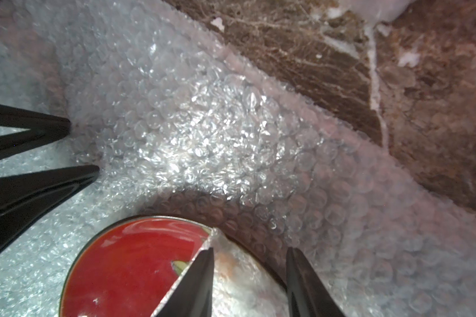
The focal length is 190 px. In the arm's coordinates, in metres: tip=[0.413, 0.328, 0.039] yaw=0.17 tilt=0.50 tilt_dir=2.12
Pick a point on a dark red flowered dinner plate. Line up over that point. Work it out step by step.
Dark red flowered dinner plate: at (129, 265)
Spot straight below the gripper: (249, 256)
Error right in the image ≈ -0.070 m
Error up in the image ≈ -0.010 m
Image right, in the arm's axes = (cos(yaw), sin(yaw)) = (cos(0.17), sin(0.17)) = (0.986, 0.169)
Image up, in the arm's axes = (-sin(yaw), cos(yaw)) = (-0.169, 0.986)
Move = error right · image right + error up · image up = -0.070 · (0.986, 0.169) + (-0.010) · (-0.169, 0.986) = (-0.067, -0.022) m
Goal = tip + move = (0.413, 0.328) + (-0.067, -0.022) = (0.346, 0.306) m
Length of the move = √((-0.067)² + (-0.022)²) = 0.071 m
Lined up before the move (within 0.02 m)? 0.071 ≥ 0.02, so no
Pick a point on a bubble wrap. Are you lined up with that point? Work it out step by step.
Bubble wrap: at (208, 146)
Spot straight below the gripper: (249, 256)
Error right in the image ≈ -0.028 m
Error up in the image ≈ 0.054 m
Image right, in the arm's axes = (cos(yaw), sin(yaw)) = (cos(0.17), sin(0.17)) = (0.986, 0.169)
Image up, in the arm's axes = (-sin(yaw), cos(yaw)) = (-0.169, 0.986)
Move = error right · image right + error up · image up = -0.028 · (0.986, 0.169) + 0.054 · (-0.169, 0.986) = (-0.037, 0.049) m
Goal = tip + move = (0.413, 0.328) + (-0.037, 0.049) = (0.376, 0.377) m
Length of the move = √((-0.037)² + 0.049²) = 0.061 m
Lined up (within 0.02 m)? 0.061 ≥ 0.02, so no
